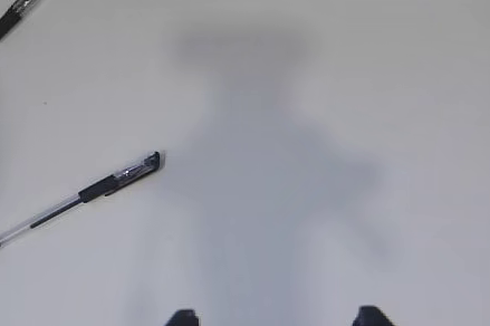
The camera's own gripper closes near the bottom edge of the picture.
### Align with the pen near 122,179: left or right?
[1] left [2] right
[1]

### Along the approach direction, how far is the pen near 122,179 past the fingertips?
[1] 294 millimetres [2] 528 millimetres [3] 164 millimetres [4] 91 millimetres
[1]

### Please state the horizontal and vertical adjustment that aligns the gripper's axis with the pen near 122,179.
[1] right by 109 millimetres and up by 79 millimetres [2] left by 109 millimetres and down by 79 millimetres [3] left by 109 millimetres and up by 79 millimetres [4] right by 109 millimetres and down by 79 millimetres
[2]

